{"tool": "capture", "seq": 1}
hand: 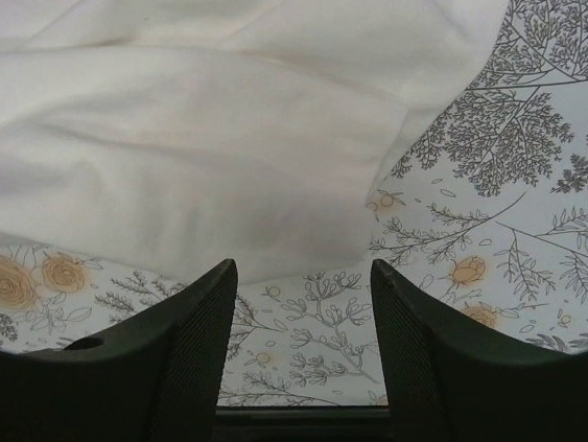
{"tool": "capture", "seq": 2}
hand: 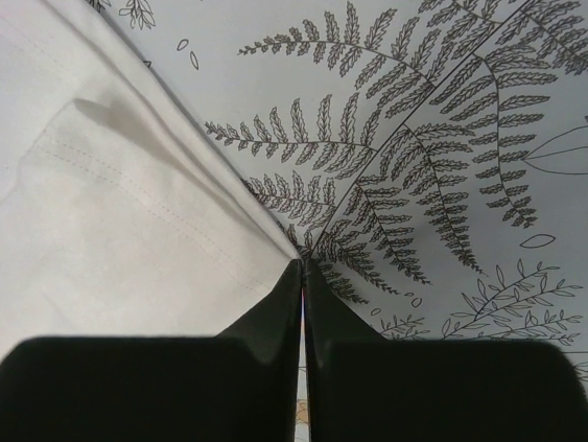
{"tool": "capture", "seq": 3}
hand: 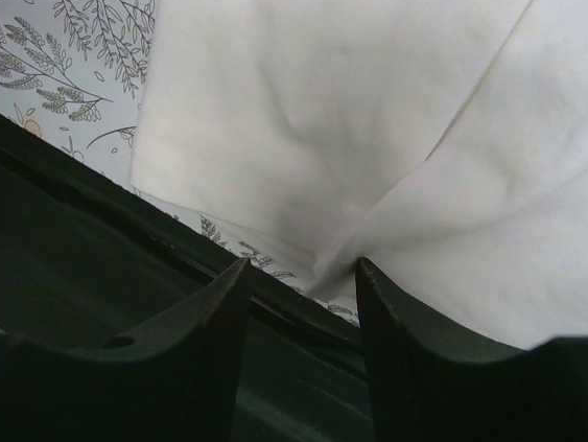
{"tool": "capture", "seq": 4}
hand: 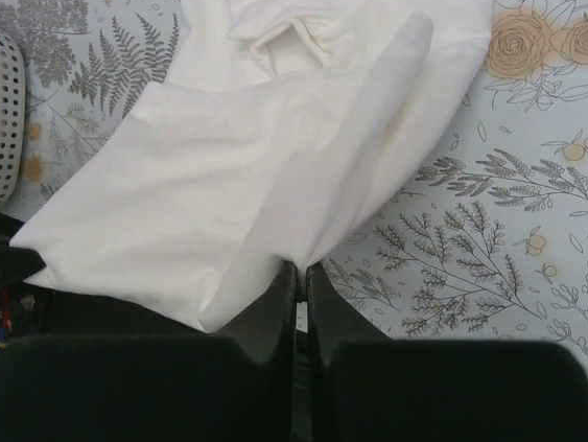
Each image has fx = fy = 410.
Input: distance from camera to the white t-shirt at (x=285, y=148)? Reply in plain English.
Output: About 24.1 cm from the camera.
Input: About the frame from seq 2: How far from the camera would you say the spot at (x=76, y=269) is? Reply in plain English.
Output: Approximately 18.6 cm.
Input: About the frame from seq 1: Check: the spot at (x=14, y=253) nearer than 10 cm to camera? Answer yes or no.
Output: no
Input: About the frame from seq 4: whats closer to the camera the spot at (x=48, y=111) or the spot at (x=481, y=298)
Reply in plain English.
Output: Looks like the spot at (x=481, y=298).
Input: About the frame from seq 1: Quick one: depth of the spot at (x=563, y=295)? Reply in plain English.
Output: I'd estimate 24.0 cm.
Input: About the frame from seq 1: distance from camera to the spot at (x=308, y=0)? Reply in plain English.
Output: Looks like 18.5 cm.
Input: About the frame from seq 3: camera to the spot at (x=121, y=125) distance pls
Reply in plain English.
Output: I'd estimate 19.1 cm.
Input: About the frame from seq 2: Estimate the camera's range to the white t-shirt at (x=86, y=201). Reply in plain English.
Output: Looks like 16.4 cm.
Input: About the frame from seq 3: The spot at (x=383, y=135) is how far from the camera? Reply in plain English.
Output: About 15.2 cm.
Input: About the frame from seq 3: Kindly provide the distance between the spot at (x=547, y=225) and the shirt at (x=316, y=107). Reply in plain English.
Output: Roughly 9.5 cm in a straight line.
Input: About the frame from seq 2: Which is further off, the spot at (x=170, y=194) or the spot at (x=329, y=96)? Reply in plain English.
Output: That would be the spot at (x=170, y=194).
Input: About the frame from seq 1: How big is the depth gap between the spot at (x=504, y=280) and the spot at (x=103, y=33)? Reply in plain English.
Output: I'd say 4.2 cm.
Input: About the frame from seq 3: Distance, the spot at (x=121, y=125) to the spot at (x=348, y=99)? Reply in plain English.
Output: Best guess: 10.7 cm.
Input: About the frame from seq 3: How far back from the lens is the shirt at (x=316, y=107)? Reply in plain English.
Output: It's about 15.7 cm away.
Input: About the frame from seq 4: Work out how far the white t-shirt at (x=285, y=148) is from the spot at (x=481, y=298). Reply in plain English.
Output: The distance is about 16.6 cm.
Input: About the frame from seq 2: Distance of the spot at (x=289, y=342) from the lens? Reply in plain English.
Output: I'd estimate 7.7 cm.
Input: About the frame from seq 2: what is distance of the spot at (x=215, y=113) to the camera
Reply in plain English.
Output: The spot at (x=215, y=113) sits about 13.2 cm away.
